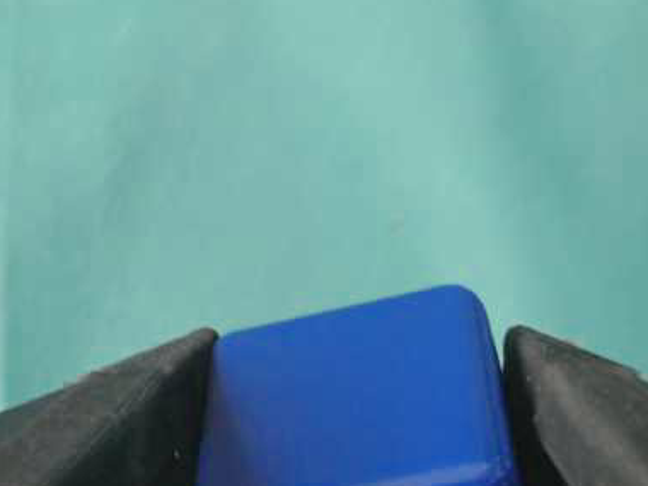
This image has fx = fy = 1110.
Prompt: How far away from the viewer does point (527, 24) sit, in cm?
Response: 35.5 cm

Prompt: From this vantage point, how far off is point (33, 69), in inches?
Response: 13.9 in

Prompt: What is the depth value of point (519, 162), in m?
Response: 0.340 m

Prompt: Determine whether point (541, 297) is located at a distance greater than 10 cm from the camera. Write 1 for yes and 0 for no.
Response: 1

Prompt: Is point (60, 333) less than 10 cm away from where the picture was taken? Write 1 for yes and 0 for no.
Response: 0

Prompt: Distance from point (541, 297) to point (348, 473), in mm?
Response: 209 mm

